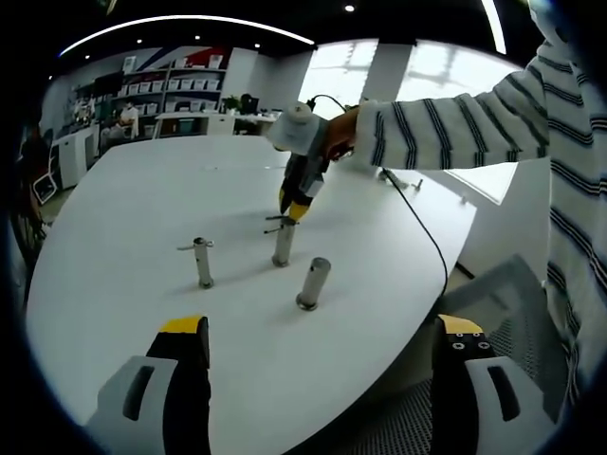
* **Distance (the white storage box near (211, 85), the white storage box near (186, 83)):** 67 centimeters
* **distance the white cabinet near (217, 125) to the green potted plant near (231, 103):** 62 centimeters
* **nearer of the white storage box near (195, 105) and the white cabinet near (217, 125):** the white cabinet
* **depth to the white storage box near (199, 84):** 317 centimeters
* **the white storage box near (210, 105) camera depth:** 367 centimeters
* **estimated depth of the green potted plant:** 256 centimeters
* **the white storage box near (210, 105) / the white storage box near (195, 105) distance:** 37 centimeters
